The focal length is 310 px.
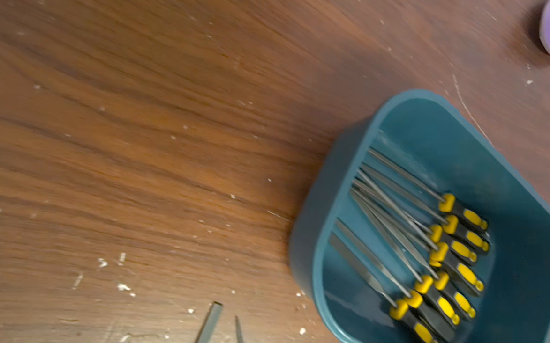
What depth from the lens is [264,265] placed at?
9.37 inches

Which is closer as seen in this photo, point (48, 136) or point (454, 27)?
point (48, 136)

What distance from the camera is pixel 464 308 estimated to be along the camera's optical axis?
0.295 m

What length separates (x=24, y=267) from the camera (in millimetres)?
184

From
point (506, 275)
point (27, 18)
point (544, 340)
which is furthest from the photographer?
point (506, 275)

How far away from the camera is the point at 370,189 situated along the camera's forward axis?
0.270 metres

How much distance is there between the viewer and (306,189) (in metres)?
0.251

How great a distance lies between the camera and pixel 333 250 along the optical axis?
10.20 inches

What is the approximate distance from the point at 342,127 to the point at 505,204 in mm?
174

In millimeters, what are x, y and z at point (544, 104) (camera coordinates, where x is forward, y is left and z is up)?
(378, -335, 78)

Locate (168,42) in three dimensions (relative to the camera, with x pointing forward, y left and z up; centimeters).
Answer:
(21.4, 7.1, 8.0)

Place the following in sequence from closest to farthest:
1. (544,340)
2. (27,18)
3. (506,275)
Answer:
(27,18)
(544,340)
(506,275)

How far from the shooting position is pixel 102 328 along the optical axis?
19.8 centimetres

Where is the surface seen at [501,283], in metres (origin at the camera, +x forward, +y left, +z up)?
(0.304, -0.226, -0.105)

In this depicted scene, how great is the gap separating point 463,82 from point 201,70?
26.9cm

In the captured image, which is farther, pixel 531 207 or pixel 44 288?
pixel 531 207

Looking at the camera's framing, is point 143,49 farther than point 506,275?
No

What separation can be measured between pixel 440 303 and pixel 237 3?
0.296 m

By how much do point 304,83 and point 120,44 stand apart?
130 mm

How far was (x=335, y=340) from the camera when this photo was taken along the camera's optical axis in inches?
10.32

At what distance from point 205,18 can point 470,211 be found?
0.934 ft

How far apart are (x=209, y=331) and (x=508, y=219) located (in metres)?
0.295

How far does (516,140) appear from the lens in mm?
356
